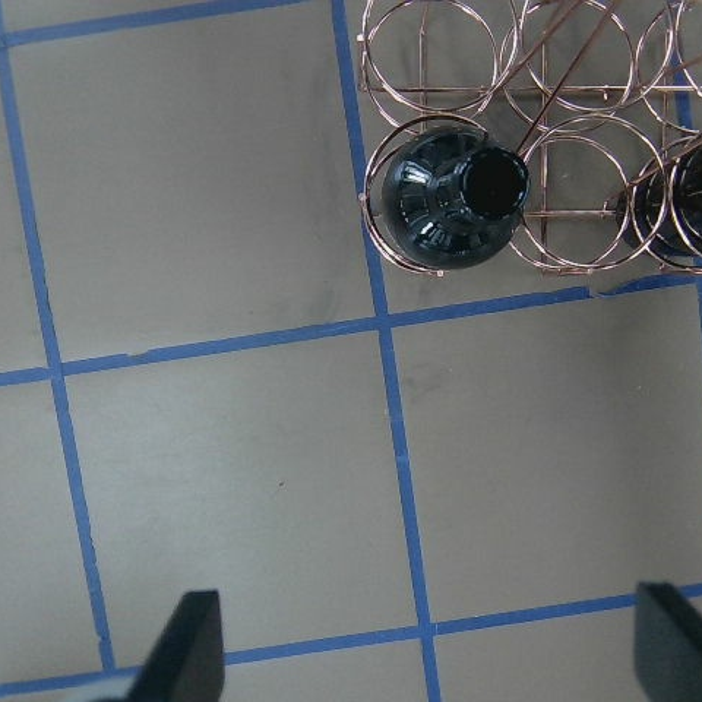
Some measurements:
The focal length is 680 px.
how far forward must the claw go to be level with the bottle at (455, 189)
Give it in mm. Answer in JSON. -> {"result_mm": 130}
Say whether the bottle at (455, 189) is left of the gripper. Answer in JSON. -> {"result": false}
